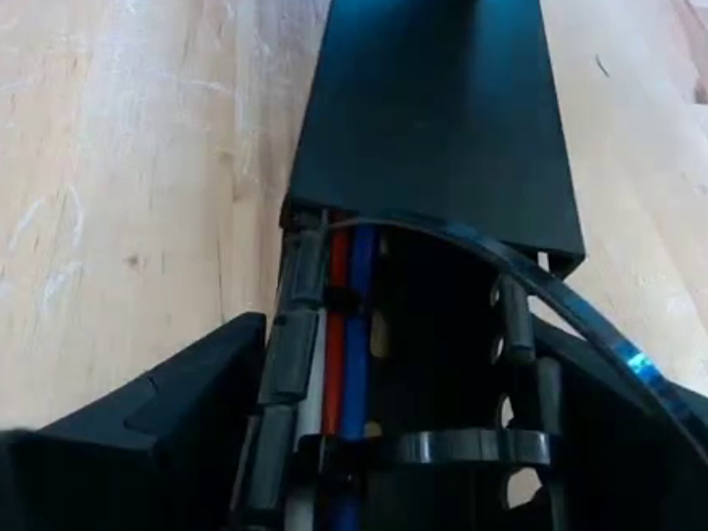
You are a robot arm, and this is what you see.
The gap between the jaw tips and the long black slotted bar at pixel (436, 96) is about 65mm.
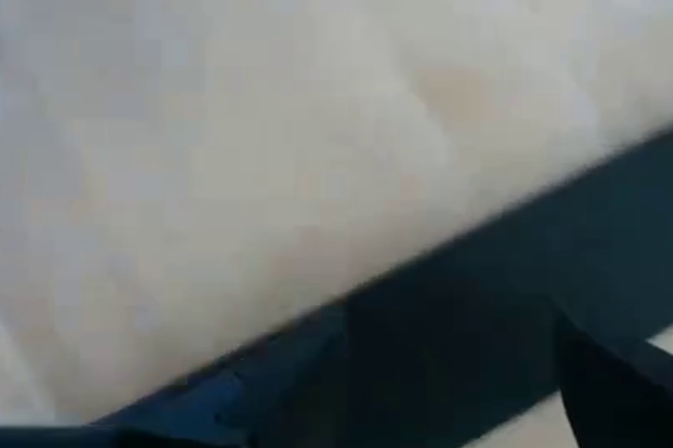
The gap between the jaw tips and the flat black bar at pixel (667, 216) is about 85mm.
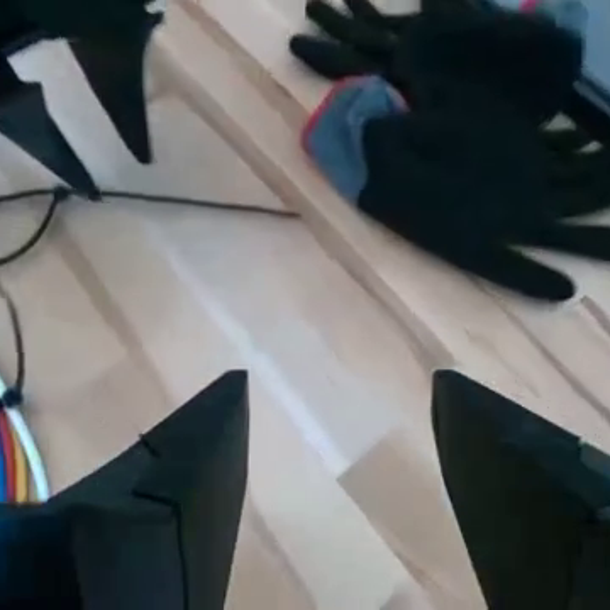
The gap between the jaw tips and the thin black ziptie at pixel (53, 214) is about 257mm.
